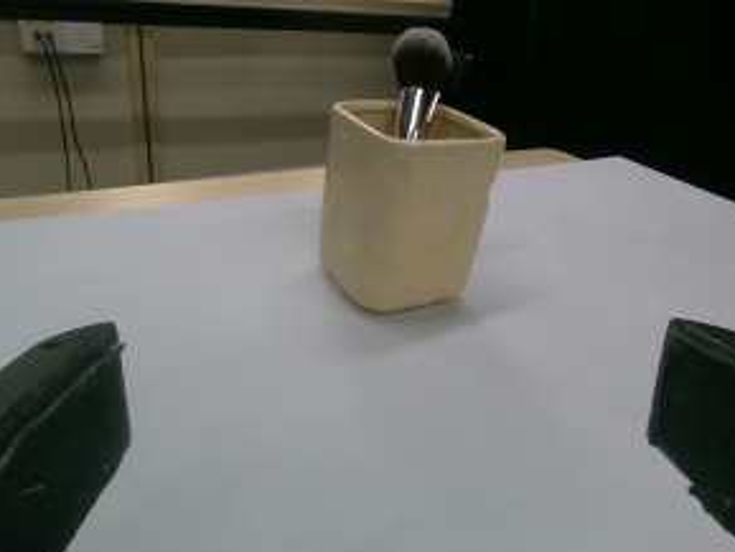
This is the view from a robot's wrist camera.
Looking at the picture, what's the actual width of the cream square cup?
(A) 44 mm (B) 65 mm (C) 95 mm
(C)
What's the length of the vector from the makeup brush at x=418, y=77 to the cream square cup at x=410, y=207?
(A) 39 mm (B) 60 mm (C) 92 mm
(C)
